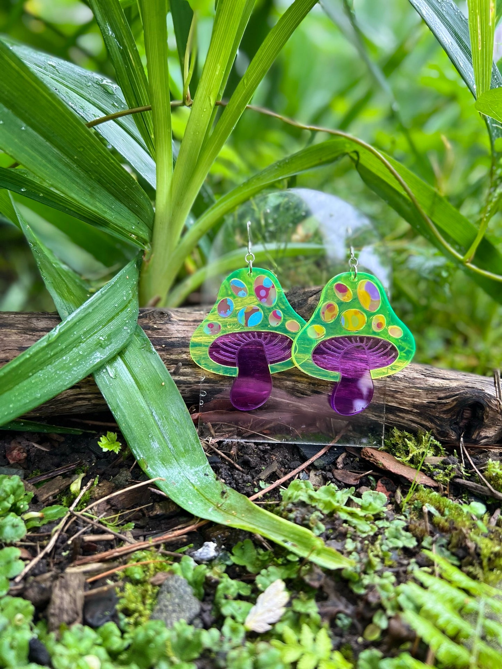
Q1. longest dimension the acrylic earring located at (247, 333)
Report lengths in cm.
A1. 6.6 cm

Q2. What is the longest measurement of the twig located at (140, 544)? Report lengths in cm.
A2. 4.3 cm

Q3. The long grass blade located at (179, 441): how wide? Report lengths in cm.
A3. 2.1 cm

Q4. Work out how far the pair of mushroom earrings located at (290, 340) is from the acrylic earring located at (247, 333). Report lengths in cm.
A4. 1.6 cm

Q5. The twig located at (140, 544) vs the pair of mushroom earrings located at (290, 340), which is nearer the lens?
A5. the twig

